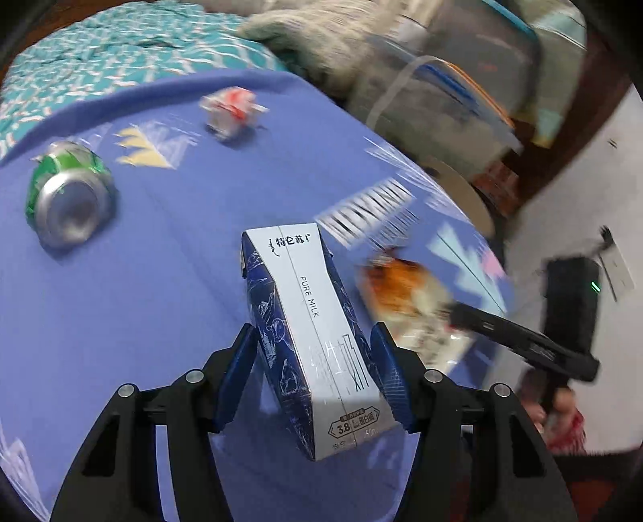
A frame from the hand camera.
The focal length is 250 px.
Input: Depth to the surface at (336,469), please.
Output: Approximately 12.0 cm.
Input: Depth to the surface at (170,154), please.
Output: Approximately 21.1 cm.
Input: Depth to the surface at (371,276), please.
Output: Approximately 18.2 cm.
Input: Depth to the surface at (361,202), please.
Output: Approximately 25.9 cm.
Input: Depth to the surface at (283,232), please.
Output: Approximately 13.3 cm.
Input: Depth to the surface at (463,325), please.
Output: Approximately 17.6 cm.
